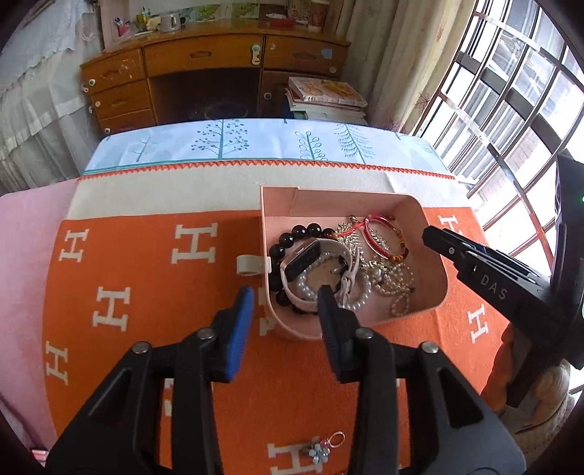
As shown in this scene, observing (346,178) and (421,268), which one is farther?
(346,178)

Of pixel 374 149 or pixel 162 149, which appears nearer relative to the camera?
pixel 162 149

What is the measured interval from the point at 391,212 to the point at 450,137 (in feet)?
2.165

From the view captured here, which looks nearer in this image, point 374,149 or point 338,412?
point 338,412

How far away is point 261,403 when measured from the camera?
14.6 centimetres

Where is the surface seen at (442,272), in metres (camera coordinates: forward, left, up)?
(0.182, -0.157, -0.042)

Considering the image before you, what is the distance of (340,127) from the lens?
358mm

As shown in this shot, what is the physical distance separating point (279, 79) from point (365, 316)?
94.1 cm

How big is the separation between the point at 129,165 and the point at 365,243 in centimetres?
32.7

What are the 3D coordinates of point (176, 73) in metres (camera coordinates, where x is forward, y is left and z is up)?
(0.700, 0.468, 0.668)

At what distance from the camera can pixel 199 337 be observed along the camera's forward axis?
0.074 m

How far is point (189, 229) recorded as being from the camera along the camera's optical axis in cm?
22.0

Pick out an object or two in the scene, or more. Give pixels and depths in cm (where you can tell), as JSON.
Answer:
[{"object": "orange blanket", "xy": [146, 278], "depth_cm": 18.7}, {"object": "pink tray", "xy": [430, 277], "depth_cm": 19.7}, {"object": "white-strapped smartwatch", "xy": [310, 267]}, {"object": "black bead bracelet", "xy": [292, 238]}, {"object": "small flower charm", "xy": [321, 448]}, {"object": "red cord bracelet", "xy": [379, 232]}]

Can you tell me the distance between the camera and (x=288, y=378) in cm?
16.1

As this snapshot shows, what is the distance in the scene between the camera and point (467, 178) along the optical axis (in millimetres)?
1225

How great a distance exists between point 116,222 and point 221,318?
8.48 inches

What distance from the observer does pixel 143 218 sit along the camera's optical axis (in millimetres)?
218

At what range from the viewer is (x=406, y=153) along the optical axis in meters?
0.354
